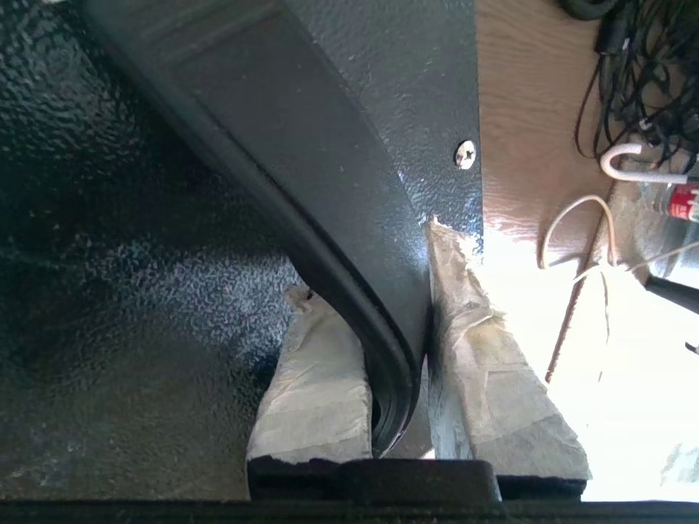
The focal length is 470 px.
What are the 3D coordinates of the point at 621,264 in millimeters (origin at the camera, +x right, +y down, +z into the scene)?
(508, 5, 872)

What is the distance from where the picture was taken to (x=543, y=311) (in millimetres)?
765

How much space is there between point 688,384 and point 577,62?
121.9 centimetres

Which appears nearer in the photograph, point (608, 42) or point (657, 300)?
point (608, 42)

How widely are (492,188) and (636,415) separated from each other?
0.981m

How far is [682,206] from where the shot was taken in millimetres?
734

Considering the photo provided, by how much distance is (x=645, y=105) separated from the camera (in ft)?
2.406

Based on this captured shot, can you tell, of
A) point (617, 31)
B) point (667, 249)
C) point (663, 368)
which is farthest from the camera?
point (663, 368)

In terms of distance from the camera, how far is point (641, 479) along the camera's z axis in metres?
1.509

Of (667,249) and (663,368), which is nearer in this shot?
(667,249)

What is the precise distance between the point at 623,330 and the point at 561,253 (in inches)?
14.35

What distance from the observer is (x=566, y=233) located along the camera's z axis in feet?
2.434

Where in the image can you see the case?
(100, 218)

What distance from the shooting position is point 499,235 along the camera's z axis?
2.120ft

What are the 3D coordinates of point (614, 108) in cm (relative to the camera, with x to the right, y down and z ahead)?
(40.1, -23.3, 70.6)

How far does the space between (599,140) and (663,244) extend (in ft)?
1.230

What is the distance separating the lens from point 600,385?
1003 millimetres

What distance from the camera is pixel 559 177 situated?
69.0 cm
